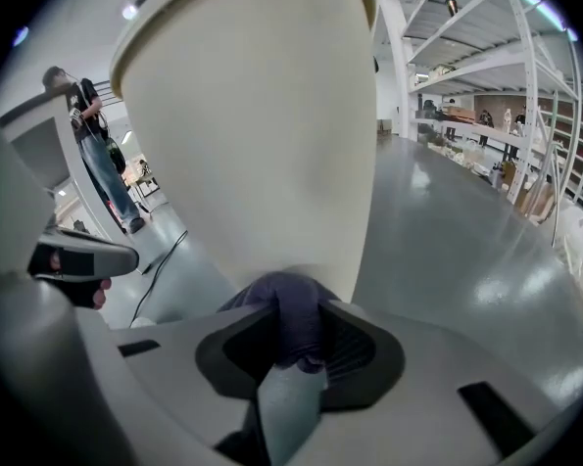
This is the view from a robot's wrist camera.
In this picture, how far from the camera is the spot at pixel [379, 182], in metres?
0.627
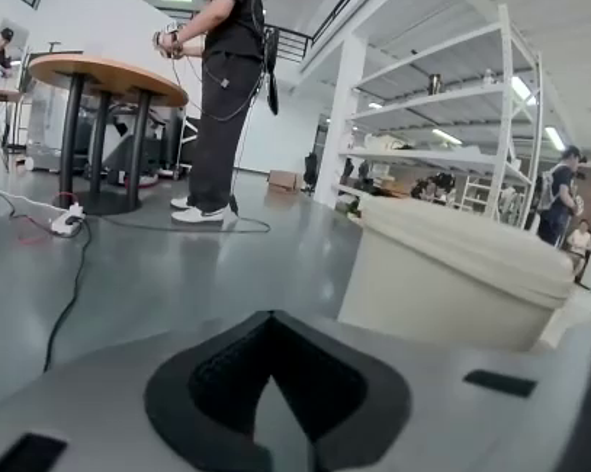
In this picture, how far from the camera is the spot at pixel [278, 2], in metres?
4.253
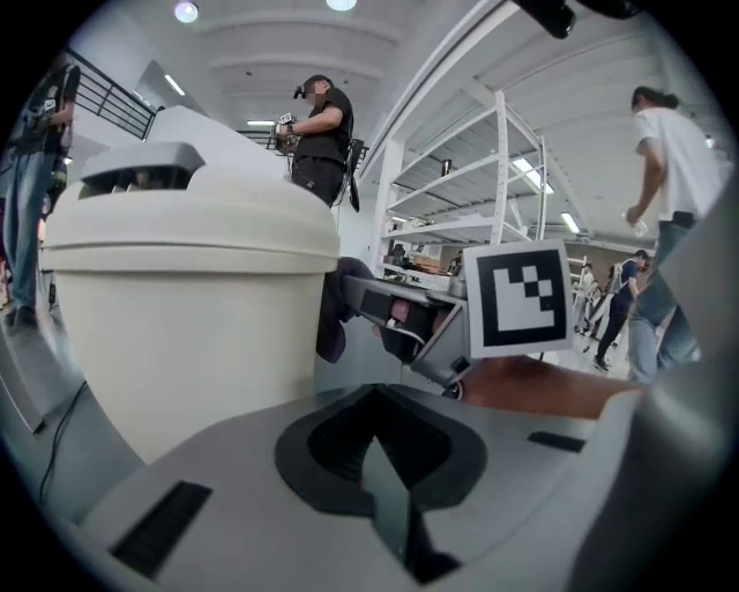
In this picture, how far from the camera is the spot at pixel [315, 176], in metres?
0.895
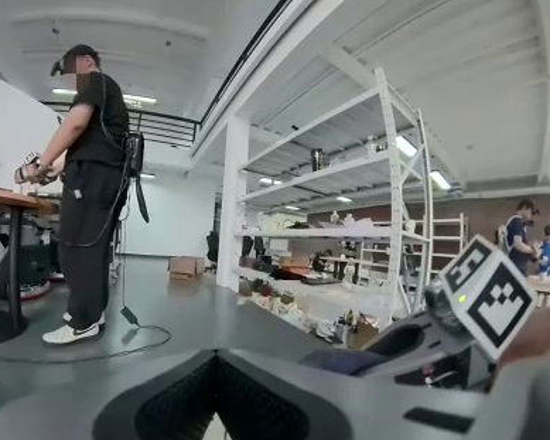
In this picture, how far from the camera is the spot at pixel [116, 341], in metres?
0.814
